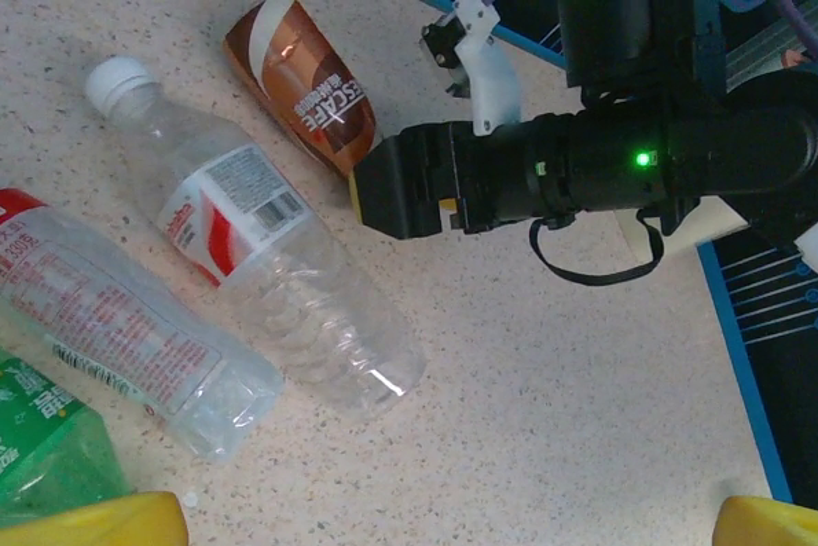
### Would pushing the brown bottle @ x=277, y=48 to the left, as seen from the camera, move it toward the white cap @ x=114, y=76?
yes

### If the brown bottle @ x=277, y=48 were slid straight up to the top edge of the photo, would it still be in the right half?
no

